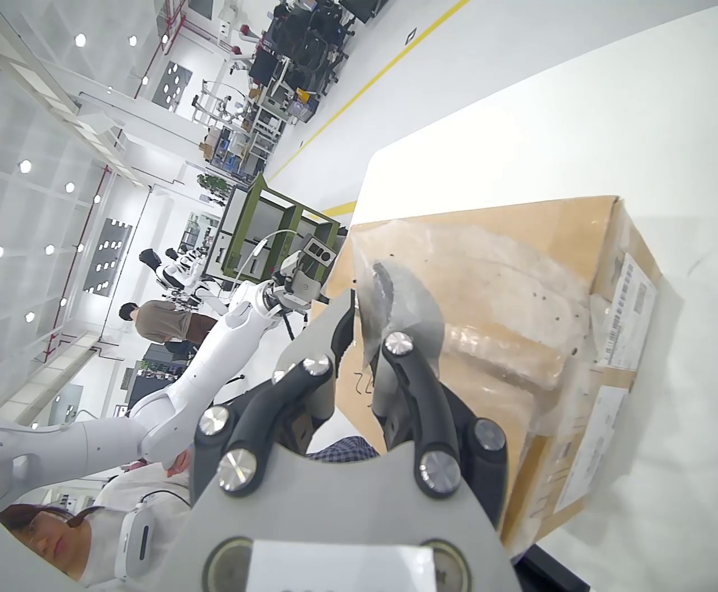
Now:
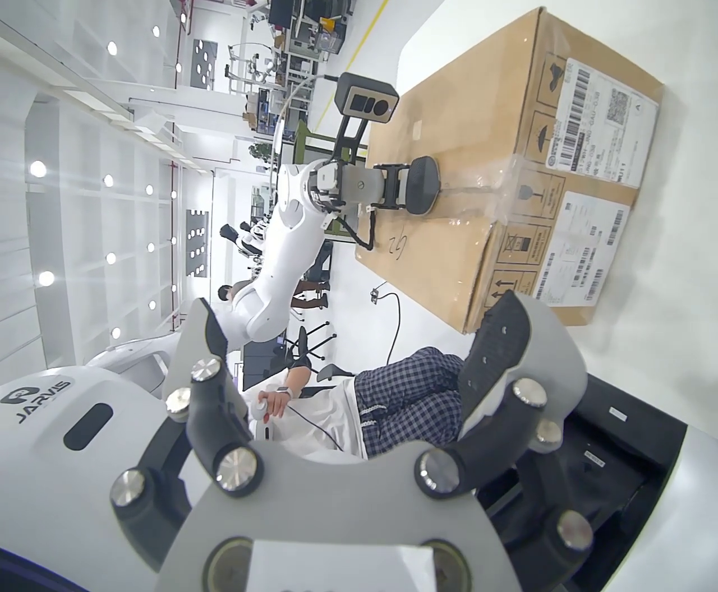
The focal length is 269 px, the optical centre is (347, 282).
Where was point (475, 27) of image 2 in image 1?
[449, 161]
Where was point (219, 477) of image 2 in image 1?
on the gripper
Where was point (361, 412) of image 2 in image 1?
hidden
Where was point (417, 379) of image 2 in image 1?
hidden
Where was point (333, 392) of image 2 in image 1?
hidden
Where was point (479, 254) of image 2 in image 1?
hidden
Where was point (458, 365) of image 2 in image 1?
hidden
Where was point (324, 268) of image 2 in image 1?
hidden
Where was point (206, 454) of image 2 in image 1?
on the gripper
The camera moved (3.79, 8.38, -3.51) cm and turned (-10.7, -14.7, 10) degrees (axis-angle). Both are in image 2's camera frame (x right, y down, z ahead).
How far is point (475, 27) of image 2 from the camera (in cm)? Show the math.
Same point in image 1: (449, 161)
Lens distortion: too large to triangulate
Estimated depth ≈ 42.6 cm
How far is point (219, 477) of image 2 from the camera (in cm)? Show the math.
Same point in image 1: it moves with the camera, so can't triangulate
Estimated depth ≈ 5.5 cm
